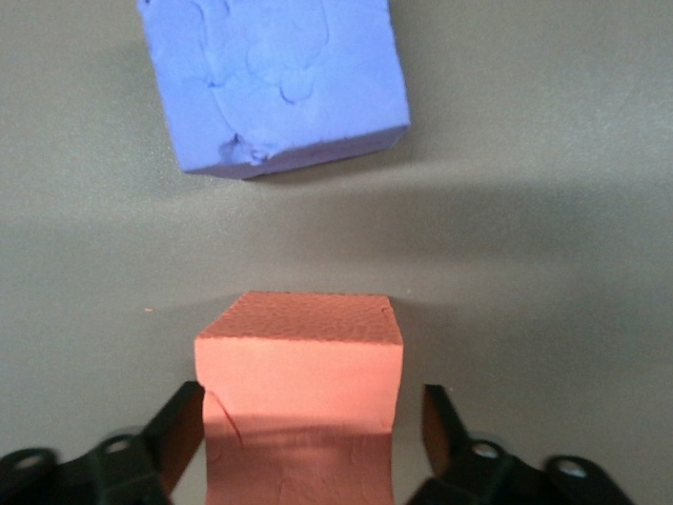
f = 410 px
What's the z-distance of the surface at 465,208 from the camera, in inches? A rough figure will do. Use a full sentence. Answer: The z-distance from the camera to the surface at 465,208 is 6 in.
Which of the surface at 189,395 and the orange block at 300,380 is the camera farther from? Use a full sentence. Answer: Comparing how far the surface at 189,395 and the orange block at 300,380 are from the camera, the farther is the surface at 189,395.
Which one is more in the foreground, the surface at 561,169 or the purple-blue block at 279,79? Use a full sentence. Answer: Of the surface at 561,169 and the purple-blue block at 279,79, the one in front from the camera's view is the purple-blue block at 279,79.
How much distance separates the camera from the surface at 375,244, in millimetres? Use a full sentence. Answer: The camera is separated from the surface at 375,244 by 166 mm.
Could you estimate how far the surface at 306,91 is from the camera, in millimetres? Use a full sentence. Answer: Looking through the camera, the surface at 306,91 is about 102 mm away.
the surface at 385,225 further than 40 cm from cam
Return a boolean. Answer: false
